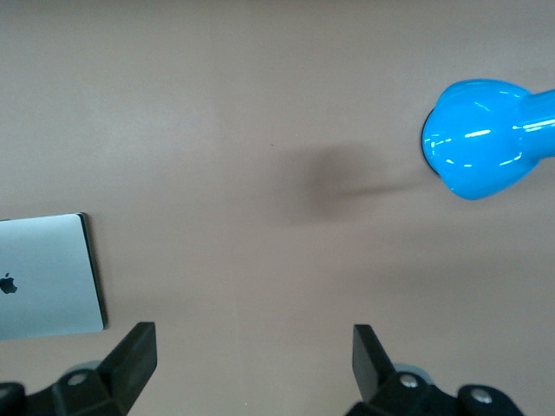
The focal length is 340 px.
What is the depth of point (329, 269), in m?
0.570
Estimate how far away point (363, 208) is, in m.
0.556
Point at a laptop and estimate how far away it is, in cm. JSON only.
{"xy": [50, 296], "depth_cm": 57.7}
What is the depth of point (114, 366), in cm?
11.3
